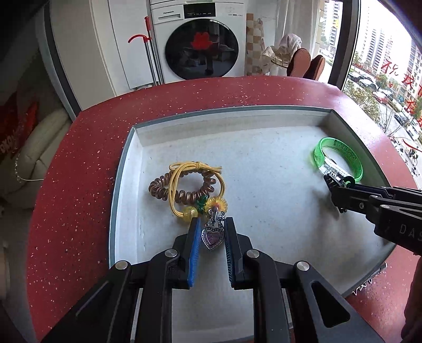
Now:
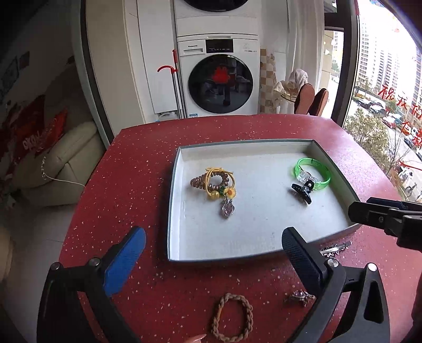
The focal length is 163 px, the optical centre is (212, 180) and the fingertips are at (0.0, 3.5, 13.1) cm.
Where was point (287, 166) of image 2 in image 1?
[302, 148]
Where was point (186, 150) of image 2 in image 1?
[145, 129]
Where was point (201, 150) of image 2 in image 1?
[168, 126]
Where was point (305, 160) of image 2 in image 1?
[327, 140]
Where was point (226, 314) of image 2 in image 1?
out of view
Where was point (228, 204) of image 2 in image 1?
[214, 225]
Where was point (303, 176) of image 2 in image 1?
[330, 168]
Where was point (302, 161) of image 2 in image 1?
[323, 142]
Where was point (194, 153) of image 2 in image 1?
[157, 132]
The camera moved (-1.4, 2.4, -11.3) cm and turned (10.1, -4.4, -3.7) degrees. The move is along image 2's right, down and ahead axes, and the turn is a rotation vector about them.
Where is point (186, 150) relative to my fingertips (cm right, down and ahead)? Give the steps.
Match in image 1: (145, 129)
Lens distortion: too large to triangulate
Depth by eye ~ 30.1 cm
Right of the camera = (x - centre x) * depth / focal length = (186 - 212) * 30.1 / 163 = -4.8 cm
Down from the camera = (y - centre y) * depth / focal length = (150 - 180) * 30.1 / 163 = -5.5 cm
Offset = (right, down, depth) - fingertips = (-4.8, -5.5, 30.1) - (0.0, 3.5, 13.1) = (-4.8, -9.0, 17.0) cm
Would closing now pinch that exact spot? no
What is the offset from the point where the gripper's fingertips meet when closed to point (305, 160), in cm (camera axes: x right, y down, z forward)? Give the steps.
Match in image 1: (327, 140)
Lens distortion: too large to triangulate
Depth by eye ~ 28.4 cm
Right of the camera ~ 18.4 cm
Down from the camera ~ -3.9 cm
Offset = (right, down, depth) - fingertips = (18.4, -3.9, 28.4) - (0.0, 3.5, 13.1) = (18.4, -7.4, 15.3) cm
Would closing now pinch that exact spot? no
